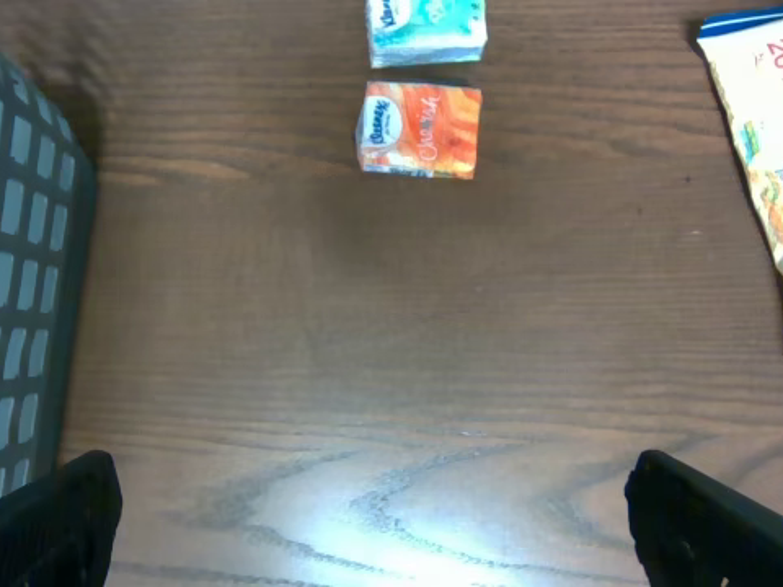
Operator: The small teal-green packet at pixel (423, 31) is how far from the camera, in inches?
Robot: 13.1 inches
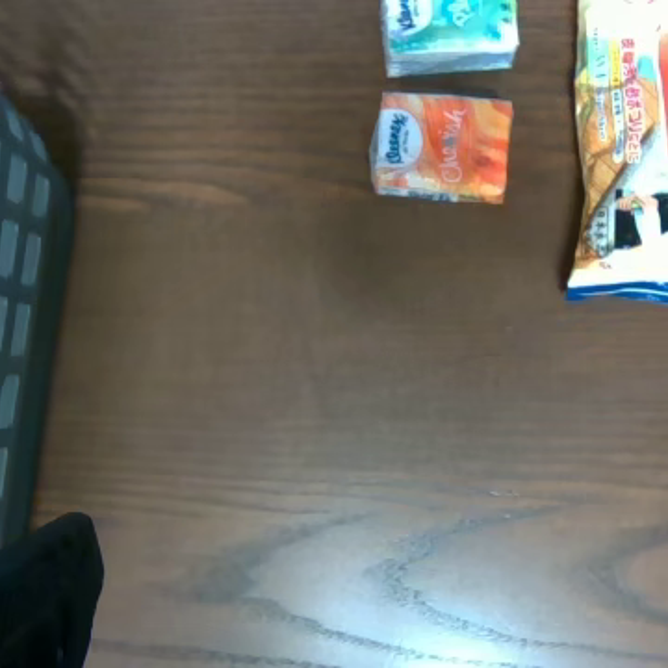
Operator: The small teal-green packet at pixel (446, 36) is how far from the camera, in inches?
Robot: 13.1 inches
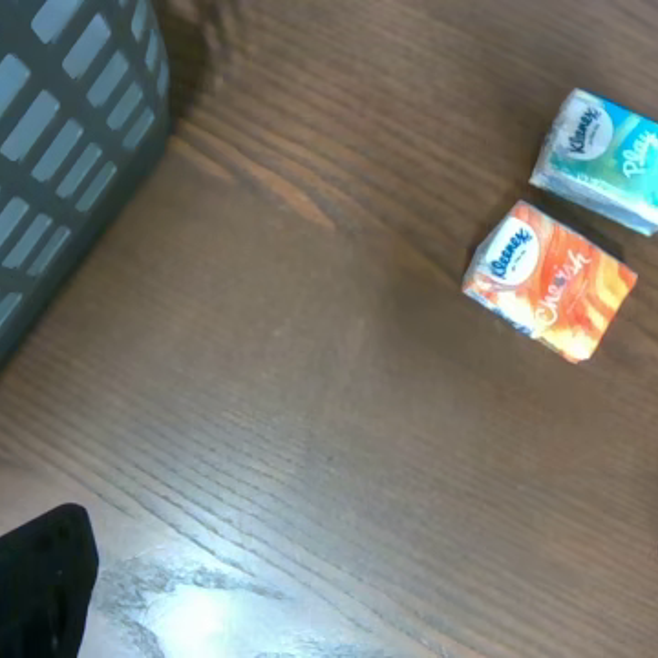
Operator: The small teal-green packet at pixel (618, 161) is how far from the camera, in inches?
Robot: 12.0 inches
